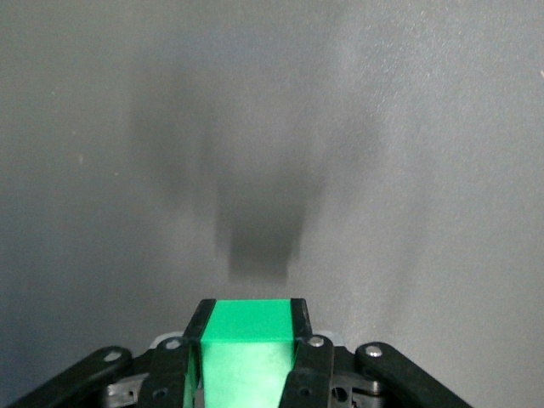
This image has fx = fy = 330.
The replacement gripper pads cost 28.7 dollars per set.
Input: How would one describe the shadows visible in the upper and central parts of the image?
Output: Soft and blurred
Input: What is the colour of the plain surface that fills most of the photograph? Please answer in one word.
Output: Grey
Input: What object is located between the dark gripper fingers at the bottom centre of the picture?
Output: It is a green block.
Input: Estimate the true distance between the point at [235, 39] and the green cube at [246, 339]. A rough figure will do. Tell me briefly.
Output: 152 mm or so.
Input: If I'm looking through this camera, how far away is the point at [235, 39]? A rough figure will do. Answer in a sentence.
Output: It's 179 mm away.
Input: Work out how far the point at [155, 244] is from the camera's viewpoint. A rough figure will do. Tell me briefly.
Output: Estimated at 204 mm.
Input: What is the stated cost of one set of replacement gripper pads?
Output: 28.7 dollars
Input: Relative to the camera, is the green cube at [246, 339] farther off than the point at [308, 379]?
Output: Yes.
